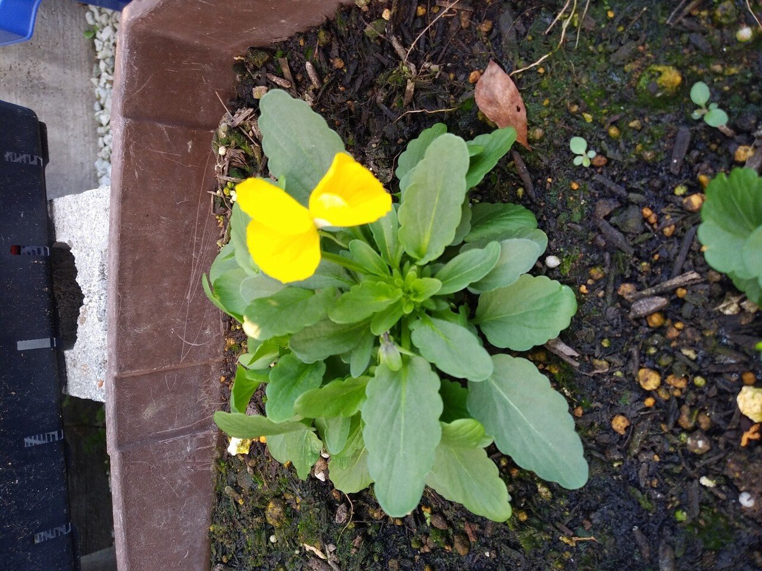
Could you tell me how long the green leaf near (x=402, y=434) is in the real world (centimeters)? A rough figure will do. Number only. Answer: 5
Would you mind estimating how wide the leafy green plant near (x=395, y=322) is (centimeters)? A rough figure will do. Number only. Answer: 13
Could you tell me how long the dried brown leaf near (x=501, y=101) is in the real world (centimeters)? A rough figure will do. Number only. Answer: 3
